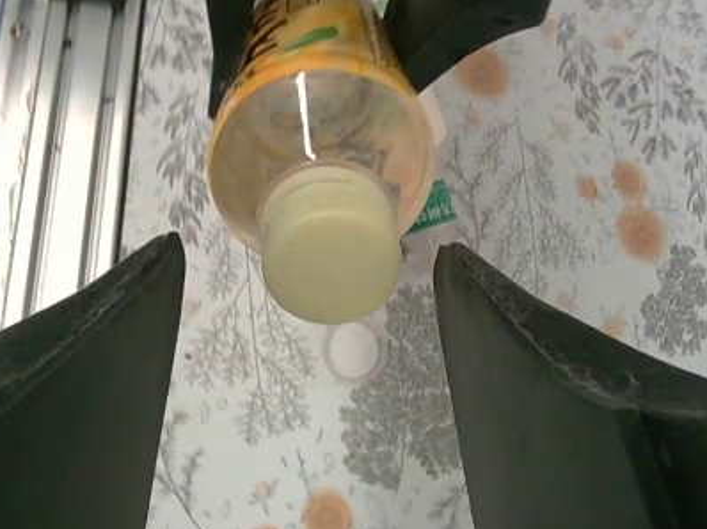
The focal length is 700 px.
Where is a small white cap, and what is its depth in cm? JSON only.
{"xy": [352, 350], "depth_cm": 45.2}
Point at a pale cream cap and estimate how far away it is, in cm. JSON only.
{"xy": [322, 254], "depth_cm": 14.5}
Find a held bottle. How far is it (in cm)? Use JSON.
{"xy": [357, 142], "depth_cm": 17.4}
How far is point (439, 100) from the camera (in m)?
0.523
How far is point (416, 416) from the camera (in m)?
0.448
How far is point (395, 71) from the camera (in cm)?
18.0
